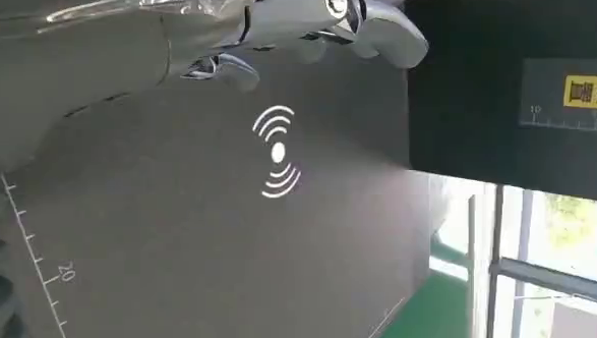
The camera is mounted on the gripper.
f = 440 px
the black post seen at 580,91 range from camera:
278 millimetres.
camera proximity pixel 541,20 vs pixel 370,174:
Pixel 541,20.
pixel 330,212 depth (from camera):
314 millimetres.
pixel 58,205 depth from viewpoint:
163 millimetres.
closest between pixel 212,171 and pixel 455,103:
Pixel 212,171.
